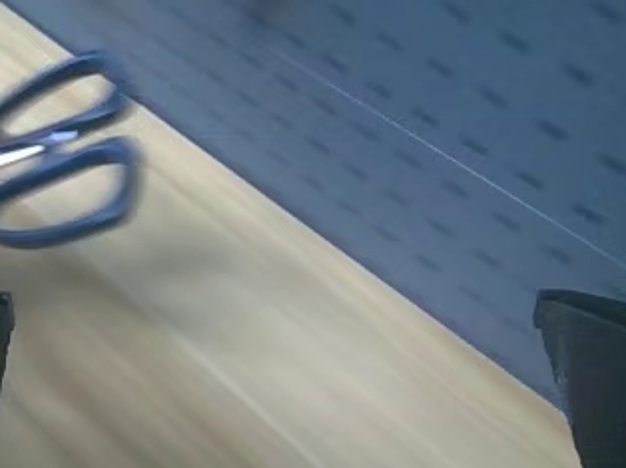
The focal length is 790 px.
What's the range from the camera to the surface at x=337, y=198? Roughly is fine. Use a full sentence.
The surface at x=337, y=198 sits 41 centimeters from the camera.

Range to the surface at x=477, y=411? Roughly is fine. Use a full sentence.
The surface at x=477, y=411 sits 36 centimeters from the camera.

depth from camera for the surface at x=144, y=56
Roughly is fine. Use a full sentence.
Along the camera's viewing axis, the surface at x=144, y=56 is 45 centimeters out.

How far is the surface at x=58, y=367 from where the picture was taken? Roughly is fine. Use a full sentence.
From the viewpoint of this photo, the surface at x=58, y=367 is 35 centimeters away.

